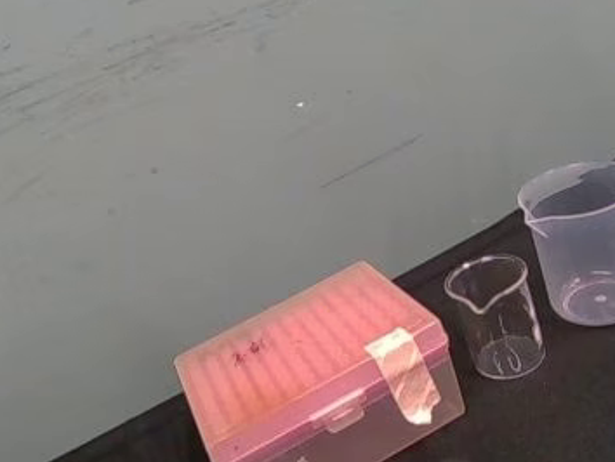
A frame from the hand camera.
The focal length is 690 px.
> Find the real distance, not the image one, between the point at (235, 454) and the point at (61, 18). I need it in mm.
421 mm.
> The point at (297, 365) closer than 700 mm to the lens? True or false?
True.
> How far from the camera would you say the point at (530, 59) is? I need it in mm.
728 mm.
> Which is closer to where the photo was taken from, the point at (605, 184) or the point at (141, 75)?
The point at (605, 184).
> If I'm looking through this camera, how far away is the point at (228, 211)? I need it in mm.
668 mm.
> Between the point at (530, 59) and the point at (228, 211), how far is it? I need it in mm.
353 mm.
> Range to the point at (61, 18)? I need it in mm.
569 mm.
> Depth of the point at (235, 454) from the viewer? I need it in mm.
306 mm.
